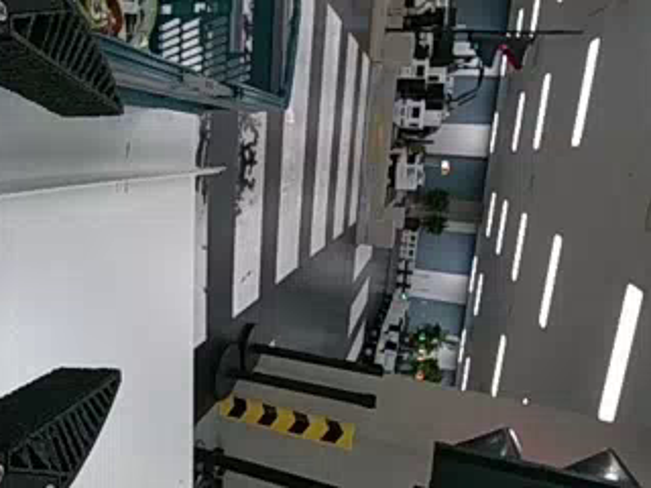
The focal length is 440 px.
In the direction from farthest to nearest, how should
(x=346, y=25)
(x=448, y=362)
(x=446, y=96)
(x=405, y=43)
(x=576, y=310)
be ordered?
(x=448, y=362), (x=446, y=96), (x=405, y=43), (x=576, y=310), (x=346, y=25)

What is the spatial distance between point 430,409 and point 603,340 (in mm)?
2415

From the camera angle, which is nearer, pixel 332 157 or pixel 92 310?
pixel 92 310

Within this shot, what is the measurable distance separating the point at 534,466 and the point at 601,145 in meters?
4.438

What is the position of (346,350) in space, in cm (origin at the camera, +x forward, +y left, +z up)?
(729.8, -33.3, -175.1)

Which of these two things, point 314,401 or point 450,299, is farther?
point 450,299

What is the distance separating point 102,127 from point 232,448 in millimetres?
2581

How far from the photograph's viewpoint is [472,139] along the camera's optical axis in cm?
1426.3

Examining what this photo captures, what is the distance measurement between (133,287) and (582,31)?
6972mm

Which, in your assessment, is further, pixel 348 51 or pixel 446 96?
pixel 446 96

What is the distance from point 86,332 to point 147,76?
270mm

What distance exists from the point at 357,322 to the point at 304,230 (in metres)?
4.564

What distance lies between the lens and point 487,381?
957.9 cm

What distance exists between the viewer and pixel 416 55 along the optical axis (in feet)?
27.716

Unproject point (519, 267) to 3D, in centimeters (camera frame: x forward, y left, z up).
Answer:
(817.4, -343.9, -41.6)

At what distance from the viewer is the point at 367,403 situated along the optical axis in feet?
7.674

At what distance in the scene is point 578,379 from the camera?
4.711 m

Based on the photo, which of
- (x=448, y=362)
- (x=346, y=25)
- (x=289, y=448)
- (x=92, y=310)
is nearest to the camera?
(x=92, y=310)

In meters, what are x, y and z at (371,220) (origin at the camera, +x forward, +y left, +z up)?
(6.881, -0.686, 0.362)

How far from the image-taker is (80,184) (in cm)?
34.9

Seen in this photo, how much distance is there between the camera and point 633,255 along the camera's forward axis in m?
3.872

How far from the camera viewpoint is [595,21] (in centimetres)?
568.5

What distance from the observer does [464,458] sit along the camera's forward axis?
1601 mm
